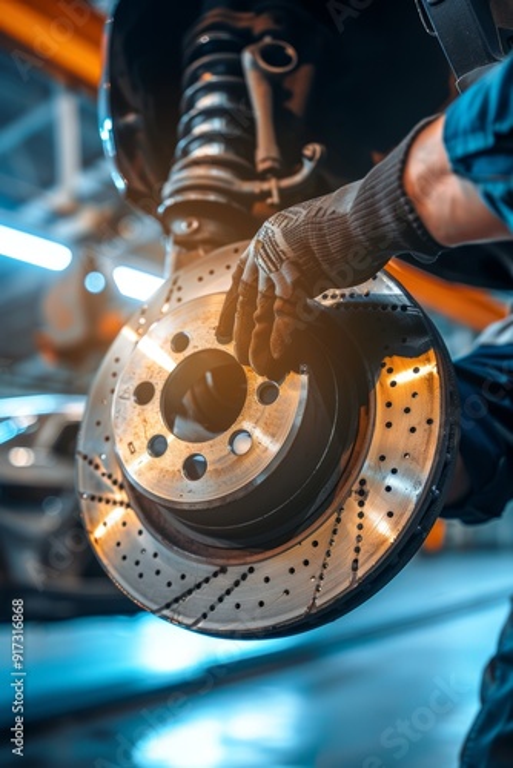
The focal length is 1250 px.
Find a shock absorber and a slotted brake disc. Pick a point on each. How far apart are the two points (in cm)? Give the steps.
Shock absorber: pixel (228, 134), depth ≈ 124.3 cm
Slotted brake disc: pixel (266, 460), depth ≈ 104.1 cm
Difference in the image plane ≈ 31.3 cm
Depth difference = 124.3 - 104.1 = 20.2 cm
Total distance = √(difference in the image plane² + depth difference²) = √(31.3² + 20.2²) = 37.3 cm
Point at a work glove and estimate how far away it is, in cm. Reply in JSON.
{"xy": [318, 258], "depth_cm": 104.1}
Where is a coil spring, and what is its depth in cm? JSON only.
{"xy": [215, 103], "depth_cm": 125.1}
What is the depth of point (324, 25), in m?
1.284
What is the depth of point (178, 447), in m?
1.080
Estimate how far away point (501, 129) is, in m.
0.861
